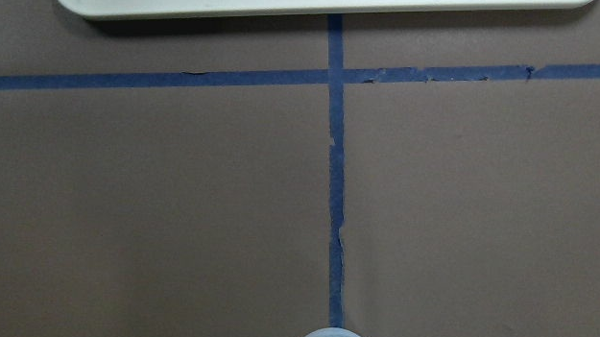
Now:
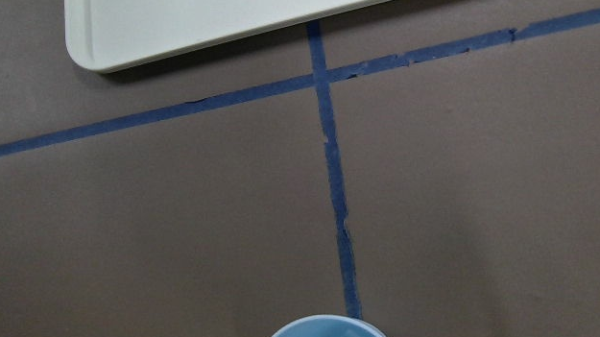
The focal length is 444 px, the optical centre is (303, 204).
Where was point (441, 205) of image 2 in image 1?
[437, 228]
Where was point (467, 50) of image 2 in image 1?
[484, 78]
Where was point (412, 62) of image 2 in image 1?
[430, 80]
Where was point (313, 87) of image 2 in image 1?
[326, 85]
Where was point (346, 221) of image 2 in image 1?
[341, 229]
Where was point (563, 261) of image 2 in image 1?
[539, 298]
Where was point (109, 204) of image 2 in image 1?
[80, 171]
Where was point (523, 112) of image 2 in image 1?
[527, 151]
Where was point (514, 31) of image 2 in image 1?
[531, 69]
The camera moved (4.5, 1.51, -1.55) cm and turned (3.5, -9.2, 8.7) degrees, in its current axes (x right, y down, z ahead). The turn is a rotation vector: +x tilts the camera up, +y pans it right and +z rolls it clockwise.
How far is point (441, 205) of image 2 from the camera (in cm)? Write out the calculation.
In image 1: (437, 228)
Lens distortion: small
Without the rotation = (437, 228) rotated by (-3.5, 9.2, -8.7) degrees = (524, 230)
Parallax in x = 524 − 441 = 83 px
Pixels from centre = 524 − 303 = 221 px
Depth = (focal length × move right − pixels from centre × move ahead) ÷ parallax = (444 × 4.5 − 221 × (-1.55)) ÷ 83 = (1998 − (-342.55)) ÷ 83 = 2340.55 ÷ 83 = 28.2 cm
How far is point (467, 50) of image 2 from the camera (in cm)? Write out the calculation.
In image 1: (484, 78)
Lens distortion: small
Without the rotation = (484, 78) rotated by (-3.5, 9.2, -8.7) degrees = (548, 65)
Parallax in x = 548 − 467 = 81 px
Pixels from centre = 548 − 303 = 245 px
Depth = (focal length × move right − pixels from centre × move ahead) ÷ parallax = (444 × 4.5 − 245 × (-1.55)) ÷ 81 = (1998 − (-379.75)) ÷ 81 = 2377.75 ÷ 81 = 29.4 cm
